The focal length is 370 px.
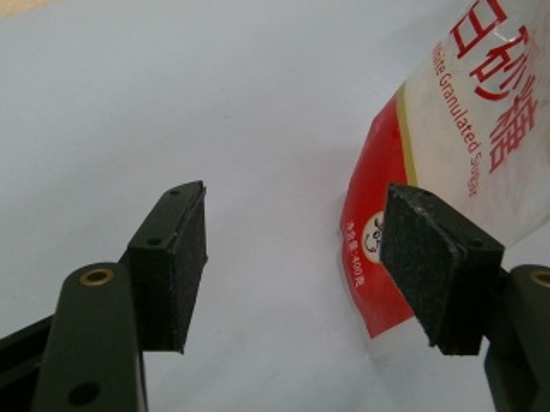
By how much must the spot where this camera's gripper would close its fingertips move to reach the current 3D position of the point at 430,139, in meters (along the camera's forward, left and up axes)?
(0.042, -0.058, 0.029)

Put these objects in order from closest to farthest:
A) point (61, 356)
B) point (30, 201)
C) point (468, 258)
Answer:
1. point (61, 356)
2. point (468, 258)
3. point (30, 201)

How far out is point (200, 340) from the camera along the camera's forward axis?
162mm

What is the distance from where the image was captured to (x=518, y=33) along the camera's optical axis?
126mm

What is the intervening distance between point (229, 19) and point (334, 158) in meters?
0.144

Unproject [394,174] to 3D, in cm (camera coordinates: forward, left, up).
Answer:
(16.7, -5.2, 1.4)

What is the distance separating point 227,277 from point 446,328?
4.61 inches

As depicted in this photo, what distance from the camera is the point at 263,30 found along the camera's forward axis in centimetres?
28.4

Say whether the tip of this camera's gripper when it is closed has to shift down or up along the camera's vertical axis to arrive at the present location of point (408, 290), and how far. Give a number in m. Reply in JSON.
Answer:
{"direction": "down", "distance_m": 0.019}

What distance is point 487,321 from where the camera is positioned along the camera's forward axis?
76 millimetres

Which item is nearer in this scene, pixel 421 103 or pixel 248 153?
pixel 421 103

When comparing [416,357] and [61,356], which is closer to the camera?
[61,356]

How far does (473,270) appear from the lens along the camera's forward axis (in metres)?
0.074

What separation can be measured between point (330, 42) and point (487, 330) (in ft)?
0.866

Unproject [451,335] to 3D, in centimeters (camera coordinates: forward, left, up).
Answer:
(7.9, -3.7, -2.7)

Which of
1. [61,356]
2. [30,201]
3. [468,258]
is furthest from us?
[30,201]

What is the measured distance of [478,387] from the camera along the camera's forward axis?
174 millimetres

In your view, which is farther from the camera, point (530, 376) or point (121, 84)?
point (121, 84)

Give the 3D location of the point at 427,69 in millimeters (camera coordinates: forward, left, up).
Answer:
(165, -66, 60)

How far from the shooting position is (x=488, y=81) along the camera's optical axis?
134 millimetres

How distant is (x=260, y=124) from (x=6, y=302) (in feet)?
0.534

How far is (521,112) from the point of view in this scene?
114mm

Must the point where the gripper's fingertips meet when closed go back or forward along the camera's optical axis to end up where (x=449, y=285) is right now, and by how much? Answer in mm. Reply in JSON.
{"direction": "back", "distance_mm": 37}

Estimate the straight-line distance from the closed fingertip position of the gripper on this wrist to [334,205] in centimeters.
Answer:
10.4

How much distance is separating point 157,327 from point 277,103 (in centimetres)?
19.4

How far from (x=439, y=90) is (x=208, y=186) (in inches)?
4.75

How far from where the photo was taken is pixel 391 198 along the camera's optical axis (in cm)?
10.4
